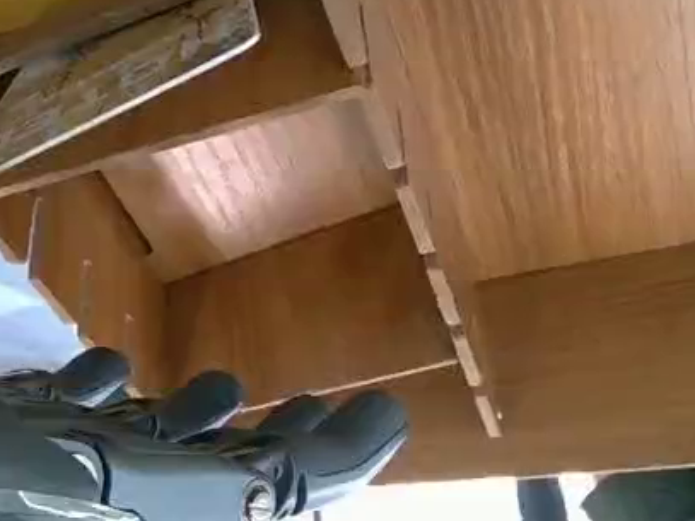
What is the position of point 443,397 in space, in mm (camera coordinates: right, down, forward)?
(28, 42, 241)

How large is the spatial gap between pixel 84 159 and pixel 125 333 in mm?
80

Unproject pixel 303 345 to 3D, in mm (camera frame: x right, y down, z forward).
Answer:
(-14, 26, 227)

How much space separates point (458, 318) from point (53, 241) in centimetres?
11.1

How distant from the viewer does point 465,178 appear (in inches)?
8.79

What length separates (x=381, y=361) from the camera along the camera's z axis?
0.216 m

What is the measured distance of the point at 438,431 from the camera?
237 millimetres

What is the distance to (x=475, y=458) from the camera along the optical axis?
231mm

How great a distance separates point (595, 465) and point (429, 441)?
0.148 ft

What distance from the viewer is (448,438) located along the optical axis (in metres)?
0.235

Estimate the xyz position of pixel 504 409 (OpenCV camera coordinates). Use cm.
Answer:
(4.5, 4.4, 23.4)

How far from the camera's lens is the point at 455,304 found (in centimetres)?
19.1

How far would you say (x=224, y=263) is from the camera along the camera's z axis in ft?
0.826

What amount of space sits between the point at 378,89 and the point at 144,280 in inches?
4.89

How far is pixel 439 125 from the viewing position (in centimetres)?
21.0

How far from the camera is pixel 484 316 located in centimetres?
24.9

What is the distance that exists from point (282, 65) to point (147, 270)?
11.8 cm

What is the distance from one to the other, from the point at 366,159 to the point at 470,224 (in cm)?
3.9
